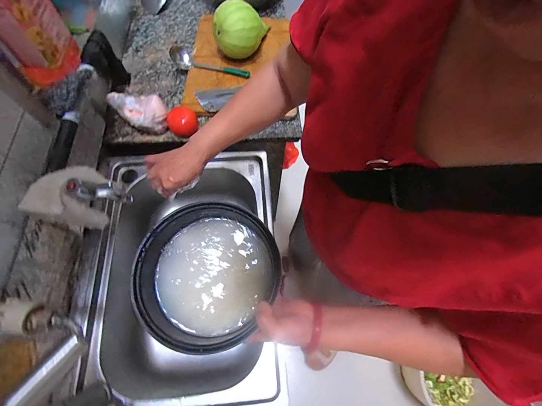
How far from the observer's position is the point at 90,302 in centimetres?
49.8

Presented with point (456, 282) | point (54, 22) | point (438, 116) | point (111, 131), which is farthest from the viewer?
point (111, 131)

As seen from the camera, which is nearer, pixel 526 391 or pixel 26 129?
pixel 526 391

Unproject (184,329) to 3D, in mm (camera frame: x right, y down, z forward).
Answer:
(-132, 192, 389)

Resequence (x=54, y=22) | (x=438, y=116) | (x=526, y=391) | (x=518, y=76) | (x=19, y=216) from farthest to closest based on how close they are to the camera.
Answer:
(x=54, y=22) → (x=19, y=216) → (x=526, y=391) → (x=438, y=116) → (x=518, y=76)

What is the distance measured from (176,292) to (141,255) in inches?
3.27

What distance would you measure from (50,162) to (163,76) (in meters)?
0.397

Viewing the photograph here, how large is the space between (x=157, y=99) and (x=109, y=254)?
13.73 inches

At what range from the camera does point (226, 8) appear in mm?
614

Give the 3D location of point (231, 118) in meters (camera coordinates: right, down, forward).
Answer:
(-0.067, -0.144, 0.437)

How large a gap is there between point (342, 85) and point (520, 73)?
0.131 meters

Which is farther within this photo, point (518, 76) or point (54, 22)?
point (54, 22)

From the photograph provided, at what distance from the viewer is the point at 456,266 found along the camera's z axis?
0.200 m

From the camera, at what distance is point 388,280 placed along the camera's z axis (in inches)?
10.53

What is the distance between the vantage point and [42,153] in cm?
43.6

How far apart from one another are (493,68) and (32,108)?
0.599m

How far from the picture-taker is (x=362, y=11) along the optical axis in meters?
0.205

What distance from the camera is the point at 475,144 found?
0.163 metres

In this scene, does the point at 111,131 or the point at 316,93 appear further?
the point at 111,131

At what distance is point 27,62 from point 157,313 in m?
0.529

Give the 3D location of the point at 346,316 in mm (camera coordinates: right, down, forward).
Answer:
(106, 160, 362)

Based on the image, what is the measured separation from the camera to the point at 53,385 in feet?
0.834

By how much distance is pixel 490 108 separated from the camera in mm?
151
